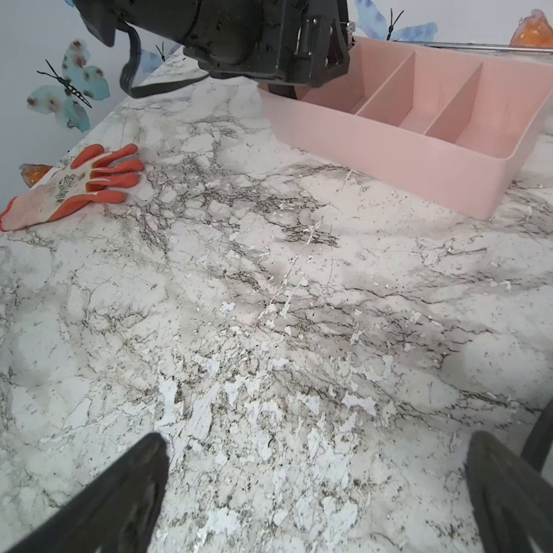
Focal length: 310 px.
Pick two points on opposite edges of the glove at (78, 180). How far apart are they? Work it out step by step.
True size ≈ 21.3 cm
Edge pixels: (13, 198), (142, 164)
Size in the image = √((142 − 13)² + (198 − 164)²) = 133 px
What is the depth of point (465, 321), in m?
0.252
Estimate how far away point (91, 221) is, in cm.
43.8
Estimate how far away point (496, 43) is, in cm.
43.2
